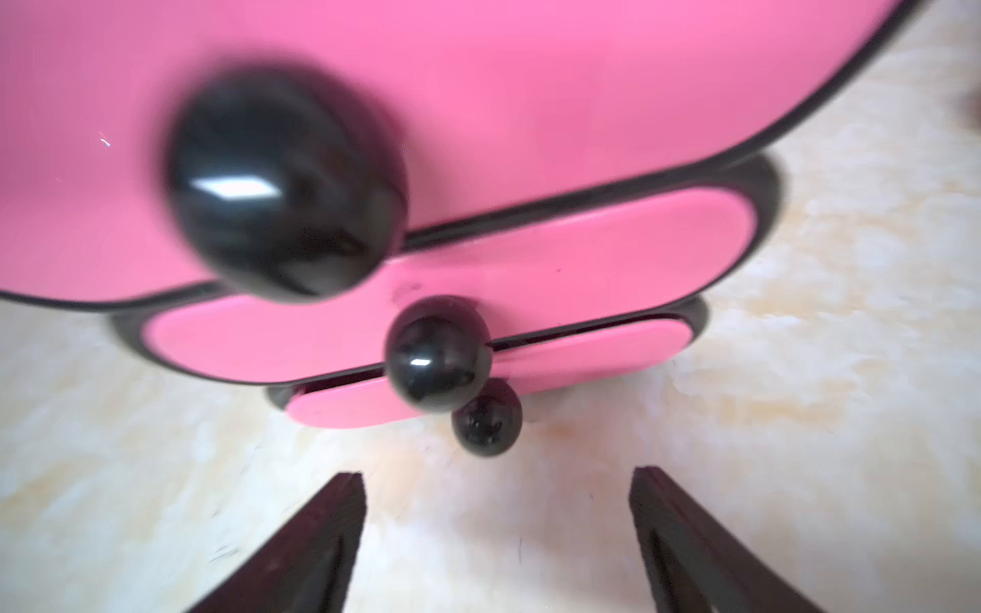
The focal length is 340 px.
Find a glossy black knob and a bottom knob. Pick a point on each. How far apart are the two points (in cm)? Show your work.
Glossy black knob: at (284, 177), depth ≈ 4.8 cm
Bottom knob: at (488, 420), depth ≈ 13.3 cm
Gap in the image plane ≈ 6.5 cm
Depth gap = 13.3 − 4.8 = 8.5 cm
Total distance = √(gap in the image plane² + depth gap²) = √(6.5² + 8.5²) = 10.7 cm
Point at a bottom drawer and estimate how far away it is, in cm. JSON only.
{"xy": [608, 352], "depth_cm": 13.6}
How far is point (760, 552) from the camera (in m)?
0.136
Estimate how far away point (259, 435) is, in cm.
20.5
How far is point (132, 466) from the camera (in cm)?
21.2
